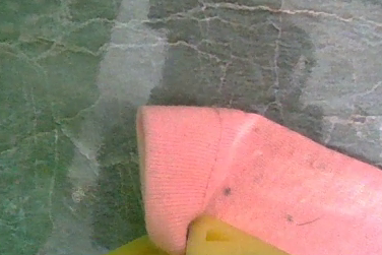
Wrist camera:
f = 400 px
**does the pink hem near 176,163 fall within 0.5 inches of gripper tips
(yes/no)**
no

